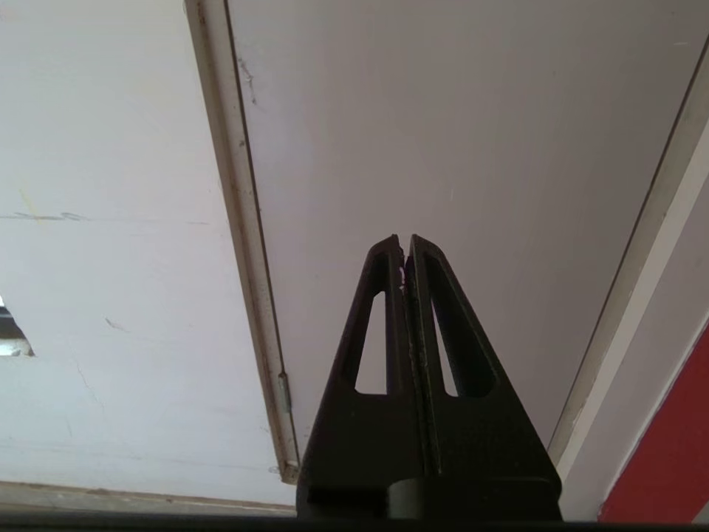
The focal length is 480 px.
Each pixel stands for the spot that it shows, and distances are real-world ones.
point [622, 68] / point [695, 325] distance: 38.0 centimeters.
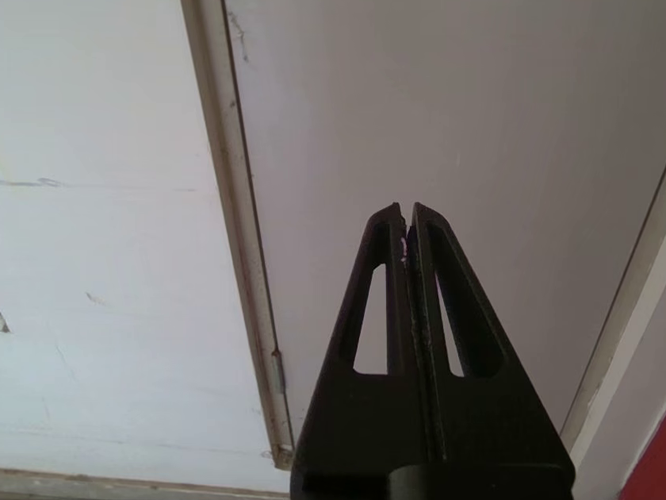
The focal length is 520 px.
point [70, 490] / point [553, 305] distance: 111.0 centimeters.
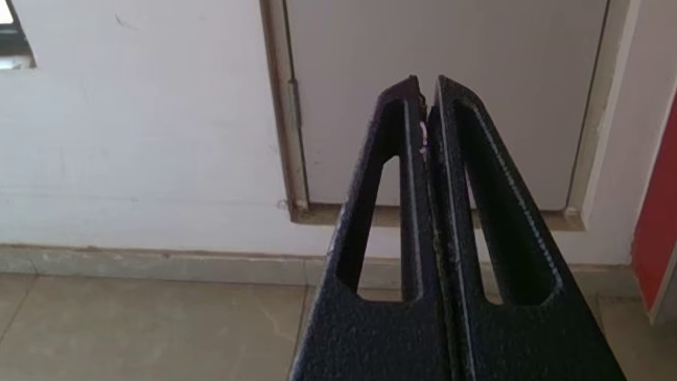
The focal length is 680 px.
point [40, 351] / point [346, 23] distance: 91.1 centimeters.
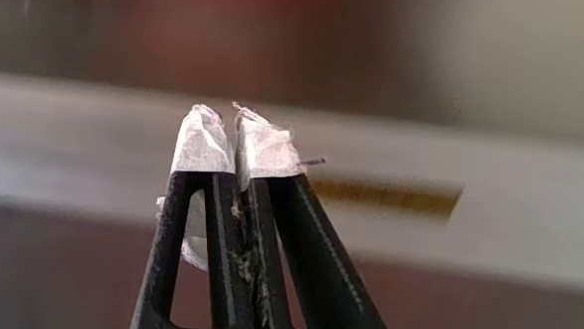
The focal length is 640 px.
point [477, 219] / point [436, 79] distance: 9.7 centimeters.
